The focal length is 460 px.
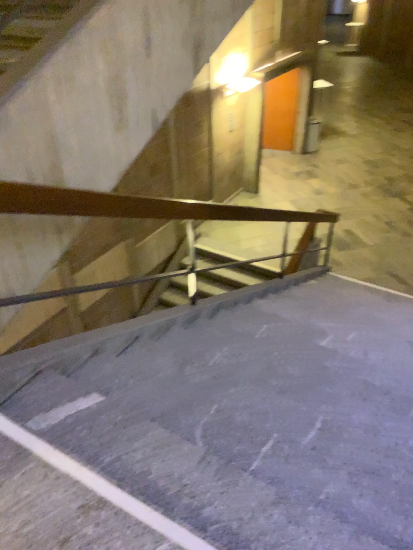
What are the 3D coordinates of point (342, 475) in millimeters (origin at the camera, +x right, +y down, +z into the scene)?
(543, 820, 1832)

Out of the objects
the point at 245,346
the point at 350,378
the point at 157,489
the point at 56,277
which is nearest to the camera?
the point at 157,489

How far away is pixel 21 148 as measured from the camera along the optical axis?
6.30ft

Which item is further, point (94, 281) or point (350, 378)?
point (350, 378)

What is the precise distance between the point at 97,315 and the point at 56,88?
1.18 metres

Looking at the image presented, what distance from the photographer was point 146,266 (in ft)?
9.32

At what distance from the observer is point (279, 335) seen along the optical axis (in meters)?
3.40

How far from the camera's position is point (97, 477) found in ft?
4.87

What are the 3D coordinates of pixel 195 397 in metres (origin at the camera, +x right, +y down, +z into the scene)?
(-0.05, 0.62, 2.22)

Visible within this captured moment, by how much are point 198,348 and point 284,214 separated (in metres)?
1.58

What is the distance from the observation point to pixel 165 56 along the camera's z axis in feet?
8.45

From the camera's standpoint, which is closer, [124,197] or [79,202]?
[79,202]

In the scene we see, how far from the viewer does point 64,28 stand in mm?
2023

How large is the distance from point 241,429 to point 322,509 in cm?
50

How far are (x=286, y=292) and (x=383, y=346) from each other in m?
1.32

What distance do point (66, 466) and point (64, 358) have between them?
2.48ft

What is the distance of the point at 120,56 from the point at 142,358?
1.57 metres

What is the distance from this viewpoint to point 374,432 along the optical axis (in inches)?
88.0

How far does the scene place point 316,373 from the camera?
2811 millimetres

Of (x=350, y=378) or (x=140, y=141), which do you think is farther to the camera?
(x=350, y=378)

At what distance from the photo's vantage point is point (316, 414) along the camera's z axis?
228 centimetres

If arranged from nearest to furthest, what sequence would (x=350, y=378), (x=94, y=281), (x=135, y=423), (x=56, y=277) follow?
(x=135, y=423), (x=56, y=277), (x=94, y=281), (x=350, y=378)

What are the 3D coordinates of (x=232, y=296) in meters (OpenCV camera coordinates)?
(0.23, 0.24, 4.00)
